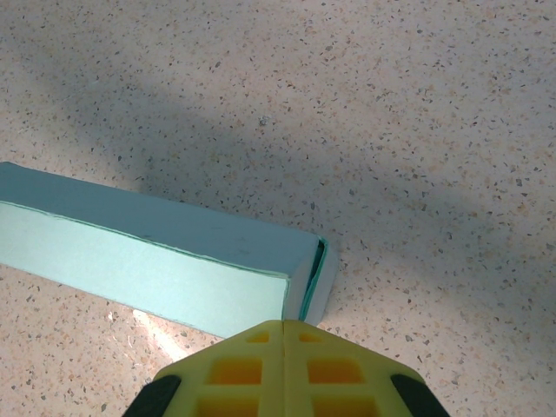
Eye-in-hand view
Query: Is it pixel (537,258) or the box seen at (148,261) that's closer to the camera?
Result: the box seen at (148,261)
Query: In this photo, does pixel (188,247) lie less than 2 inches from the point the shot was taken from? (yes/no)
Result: no
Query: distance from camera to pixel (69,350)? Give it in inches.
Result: 9.3 inches
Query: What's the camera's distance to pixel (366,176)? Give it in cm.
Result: 22.0 centimetres
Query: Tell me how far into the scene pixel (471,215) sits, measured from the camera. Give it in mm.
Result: 203 millimetres
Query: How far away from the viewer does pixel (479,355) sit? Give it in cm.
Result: 18.6 centimetres
